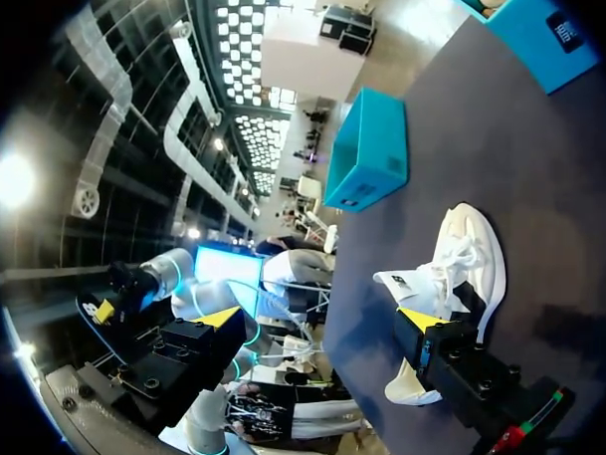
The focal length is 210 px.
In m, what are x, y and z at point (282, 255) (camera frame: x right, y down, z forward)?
(-0.263, 0.346, 2.598)

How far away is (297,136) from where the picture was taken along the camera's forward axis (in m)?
6.516

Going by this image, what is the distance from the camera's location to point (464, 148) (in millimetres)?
275

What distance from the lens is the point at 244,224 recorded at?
24.716ft

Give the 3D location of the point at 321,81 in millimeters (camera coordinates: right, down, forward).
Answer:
(404, -3791, 4451)

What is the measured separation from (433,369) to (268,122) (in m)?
7.484

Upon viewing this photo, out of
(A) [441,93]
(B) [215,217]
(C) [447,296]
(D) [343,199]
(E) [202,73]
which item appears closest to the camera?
(C) [447,296]

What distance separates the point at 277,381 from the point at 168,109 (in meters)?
6.443

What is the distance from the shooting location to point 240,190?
7.627 m

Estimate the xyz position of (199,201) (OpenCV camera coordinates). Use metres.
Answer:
(-3.525, -0.892, 6.481)

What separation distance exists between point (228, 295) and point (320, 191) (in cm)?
279.8

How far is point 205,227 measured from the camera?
688.7 centimetres

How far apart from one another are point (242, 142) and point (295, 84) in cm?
326.1

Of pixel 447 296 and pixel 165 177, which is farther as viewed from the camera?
pixel 165 177

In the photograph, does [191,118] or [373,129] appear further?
[191,118]

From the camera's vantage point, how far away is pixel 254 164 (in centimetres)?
754.5

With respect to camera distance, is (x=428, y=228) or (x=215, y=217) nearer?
(x=428, y=228)

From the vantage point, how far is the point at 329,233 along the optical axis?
2.795m

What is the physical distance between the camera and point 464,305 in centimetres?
17.6

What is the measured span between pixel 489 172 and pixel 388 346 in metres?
0.419

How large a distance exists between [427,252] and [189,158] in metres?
6.727

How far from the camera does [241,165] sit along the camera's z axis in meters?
7.592

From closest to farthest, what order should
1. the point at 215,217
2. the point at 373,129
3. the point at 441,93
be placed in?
the point at 441,93 → the point at 373,129 → the point at 215,217
